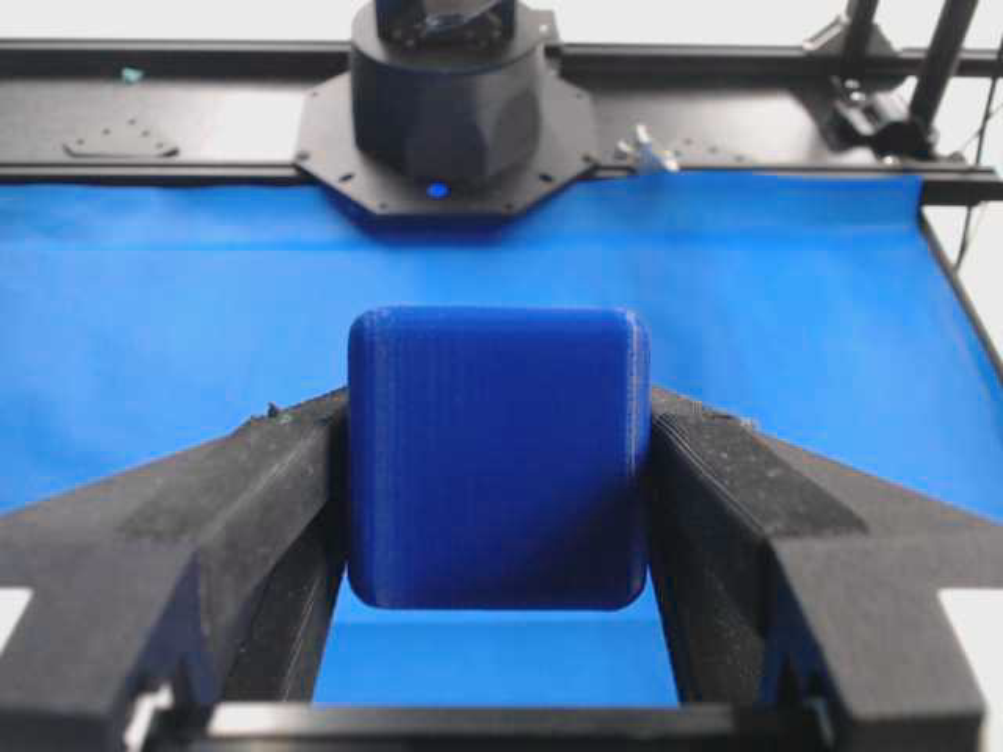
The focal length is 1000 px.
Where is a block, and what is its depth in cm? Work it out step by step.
Position in the image: (497, 455)
Edge pixels: (499, 309), (499, 610)
Size in pixels = 610 - 309 = 301 px
Real size: about 3.5 cm
Distance = focal length * real size / size in pixels = 1000 * 3.5 / 301 = 11.6 cm
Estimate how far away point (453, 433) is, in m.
0.11
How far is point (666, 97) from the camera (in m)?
0.75
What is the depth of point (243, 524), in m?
0.10
